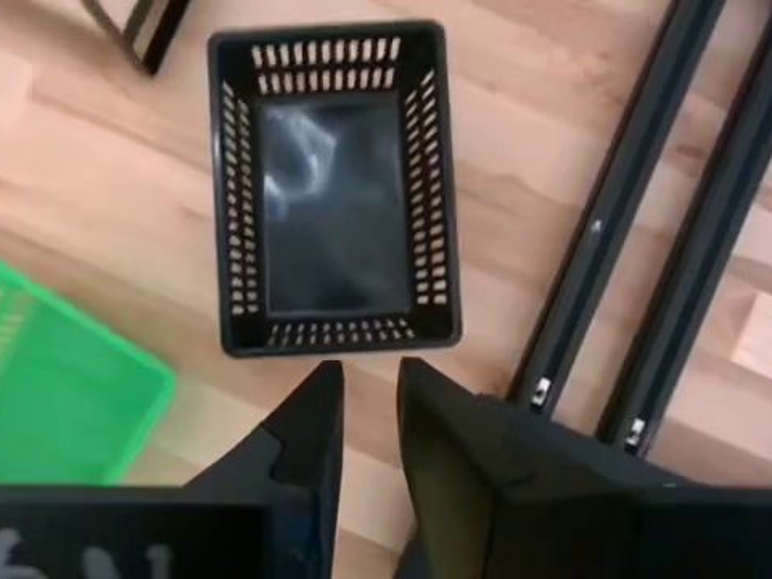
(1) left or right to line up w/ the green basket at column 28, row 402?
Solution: Left.
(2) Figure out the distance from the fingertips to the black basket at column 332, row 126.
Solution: 22 centimeters.
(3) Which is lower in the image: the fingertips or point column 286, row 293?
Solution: The fingertips are lower in the image.
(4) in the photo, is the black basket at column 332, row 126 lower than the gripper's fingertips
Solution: No.
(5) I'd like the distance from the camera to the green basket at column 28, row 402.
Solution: 30 centimeters.
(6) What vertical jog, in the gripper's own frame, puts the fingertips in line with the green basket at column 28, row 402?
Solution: 11 centimeters down.
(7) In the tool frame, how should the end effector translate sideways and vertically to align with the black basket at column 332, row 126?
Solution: 1 centimeter left, then 4 centimeters up.
